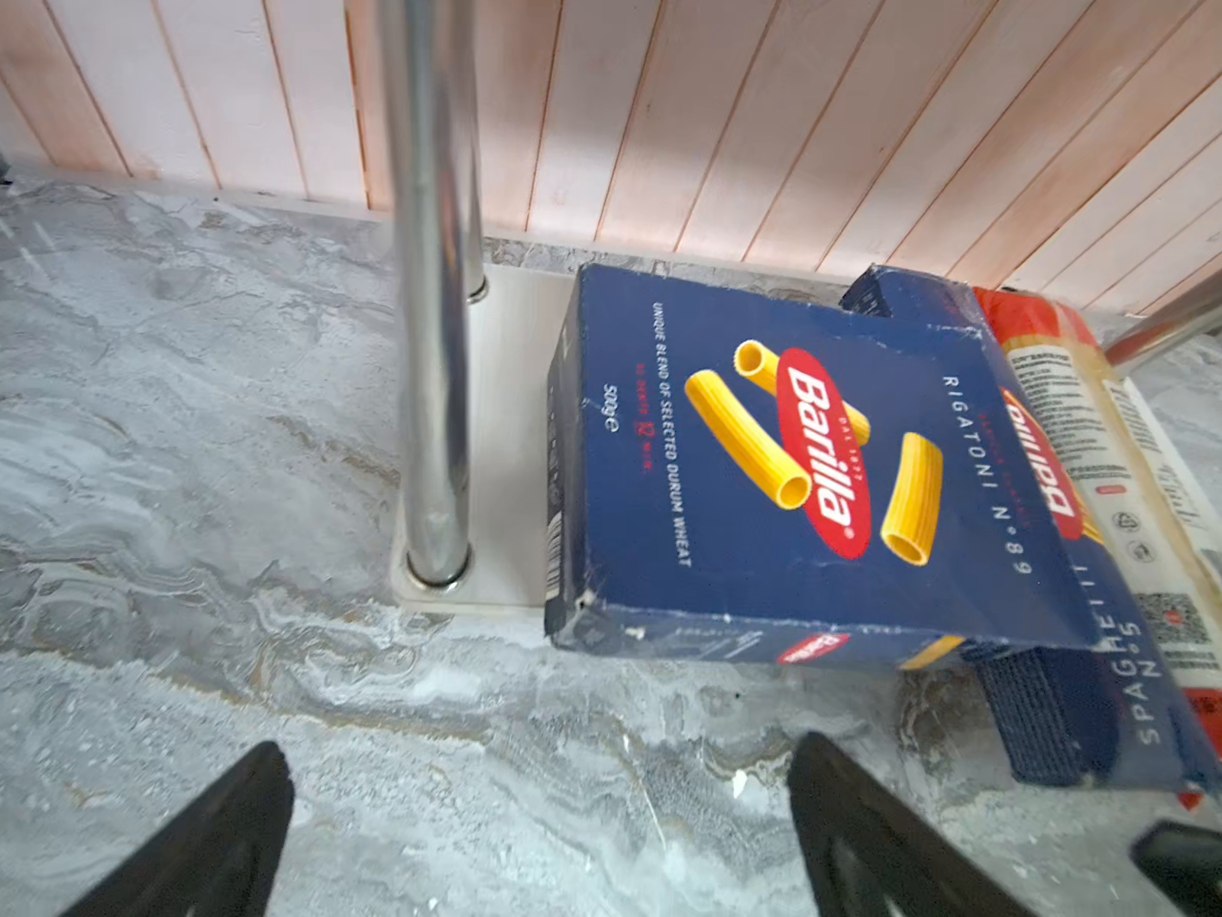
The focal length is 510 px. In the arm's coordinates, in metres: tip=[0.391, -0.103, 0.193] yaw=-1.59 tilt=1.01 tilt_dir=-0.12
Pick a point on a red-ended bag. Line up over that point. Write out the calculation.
Red-ended bag: pixel (1128, 477)
Where the gripper would land: (476, 788)
Error right in the image ≈ 0.341 m
Error up in the image ≈ 0.135 m
Image right, in the arm's axes = (cos(yaw), sin(yaw)) = (cos(-1.59), sin(-1.59)) = (-0.019, -1.000)
Image up, in the arm's axes = (-sin(yaw), cos(yaw)) = (1.000, -0.019)
Move = error right * image right + error up * image up = 0.341 * (-0.019, -1.000) + 0.135 * (1.000, -0.019) = (0.129, -0.344) m
Target = tip + move = (0.391, -0.103) + (0.129, -0.344) = (0.520, -0.447) m
Distance to move = sqrt(0.129^2 + (-0.344)^2) = 0.367 m
Already lined up (within 0.02 m)? 0.367 >= 0.02, so no
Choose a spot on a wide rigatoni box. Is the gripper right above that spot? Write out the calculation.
Wide rigatoni box: pixel (772, 477)
Where the gripper would land: (476, 788)
Error right in the image ≈ 0.096 m
Error up in the image ≈ 0.091 m
Image right, in the arm's axes = (cos(yaw), sin(yaw)) = (cos(-1.59), sin(-1.59)) = (-0.019, -1.000)
Image up, in the arm's axes = (-sin(yaw), cos(yaw)) = (1.000, -0.019)
Move = error right * image right + error up * image up = 0.096 * (-0.019, -1.000) + 0.091 * (1.000, -0.019) = (0.089, -0.098) m
Target = tip + move = (0.391, -0.103) + (0.089, -0.098) = (0.480, -0.201) m
Distance to move = sqrt(0.089^2 + (-0.098)^2) = 0.132 m
Lined up (within 0.02 m)? 0.132 >= 0.02, so no
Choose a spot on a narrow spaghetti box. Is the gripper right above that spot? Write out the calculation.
Narrow spaghetti box: pixel (1089, 635)
Where the gripper would land: (476, 788)
Error right in the image ≈ 0.211 m
Error up in the image ≈ 0.042 m
Image right, in the arm's axes = (cos(yaw), sin(yaw)) = (cos(-1.59), sin(-1.59)) = (-0.019, -1.000)
Image up, in the arm's axes = (-sin(yaw), cos(yaw)) = (1.000, -0.019)
Move = error right * image right + error up * image up = 0.211 * (-0.019, -1.000) + 0.042 * (1.000, -0.019) = (0.038, -0.212) m
Target = tip + move = (0.391, -0.103) + (0.038, -0.212) = (0.429, -0.315) m
Distance to move = sqrt(0.038^2 + (-0.212)^2) = 0.215 m
Lined up (within 0.02 m)? 0.215 >= 0.02, so no
